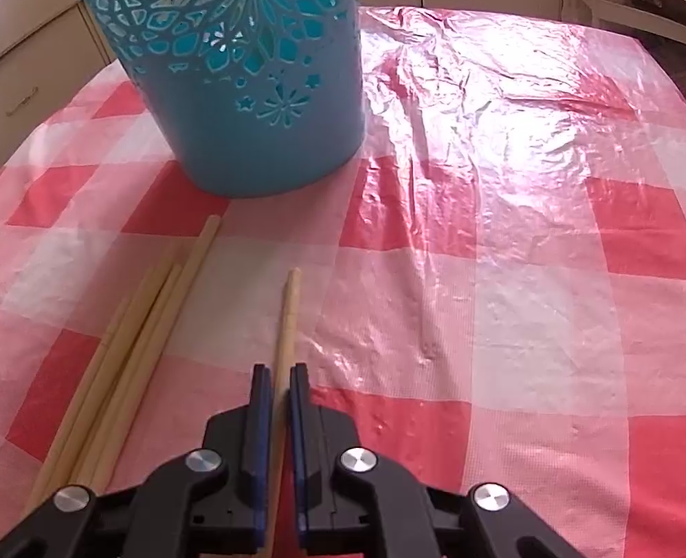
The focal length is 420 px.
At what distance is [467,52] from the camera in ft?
0.83

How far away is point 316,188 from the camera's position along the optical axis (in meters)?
0.19

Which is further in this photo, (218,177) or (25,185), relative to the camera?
(25,185)

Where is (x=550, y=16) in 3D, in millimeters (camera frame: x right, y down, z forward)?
(551, -645, 820)

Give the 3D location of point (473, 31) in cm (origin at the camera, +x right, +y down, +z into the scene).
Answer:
(10.8, -18.8, 27.6)

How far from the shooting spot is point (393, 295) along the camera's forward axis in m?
0.15

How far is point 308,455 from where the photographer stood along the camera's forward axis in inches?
3.21

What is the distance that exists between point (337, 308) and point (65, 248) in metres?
0.15

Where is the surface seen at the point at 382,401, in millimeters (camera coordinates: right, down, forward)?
(13, 37, 124)

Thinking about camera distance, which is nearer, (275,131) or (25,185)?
(275,131)

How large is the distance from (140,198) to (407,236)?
0.451 ft

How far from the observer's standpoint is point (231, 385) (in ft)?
0.43

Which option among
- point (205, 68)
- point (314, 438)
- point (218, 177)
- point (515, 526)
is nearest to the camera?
point (515, 526)

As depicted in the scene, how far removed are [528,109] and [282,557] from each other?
0.772ft

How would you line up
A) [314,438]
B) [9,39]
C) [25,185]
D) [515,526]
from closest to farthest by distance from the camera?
[515,526], [314,438], [25,185], [9,39]

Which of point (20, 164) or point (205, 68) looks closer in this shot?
point (205, 68)

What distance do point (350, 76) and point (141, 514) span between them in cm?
17.0

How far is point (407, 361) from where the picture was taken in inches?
5.17

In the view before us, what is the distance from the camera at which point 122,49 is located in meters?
0.13

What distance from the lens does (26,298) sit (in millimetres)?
166

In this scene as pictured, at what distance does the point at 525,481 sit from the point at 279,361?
0.280 feet

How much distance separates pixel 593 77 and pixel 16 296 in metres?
0.37

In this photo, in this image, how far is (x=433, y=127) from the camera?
0.668 ft
